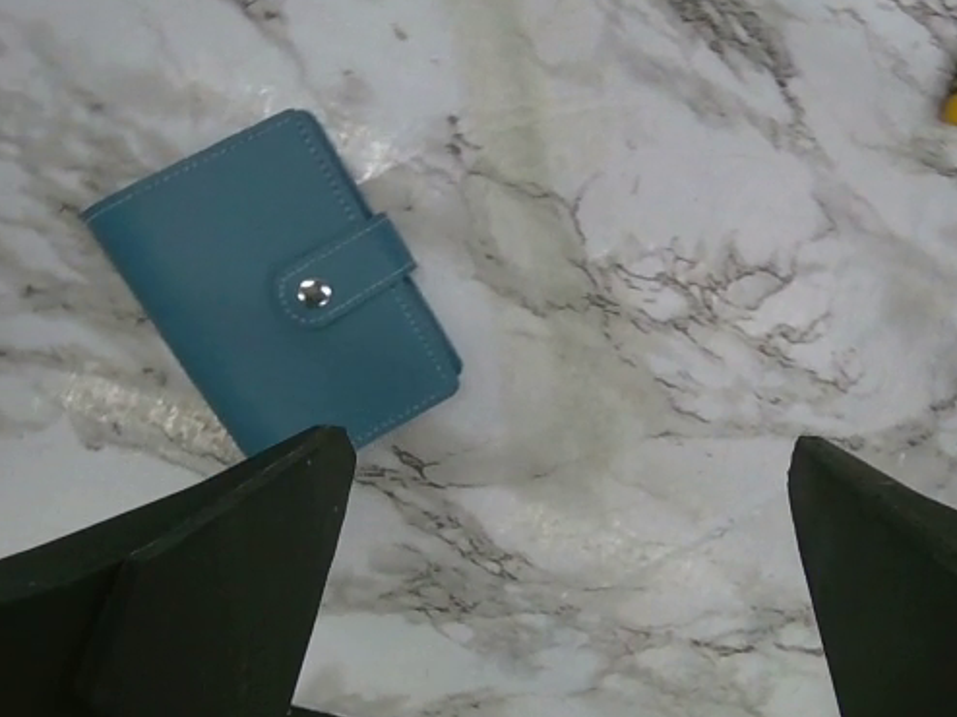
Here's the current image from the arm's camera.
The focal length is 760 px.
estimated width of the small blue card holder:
7.9 centimeters
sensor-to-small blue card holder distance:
23.4 centimeters
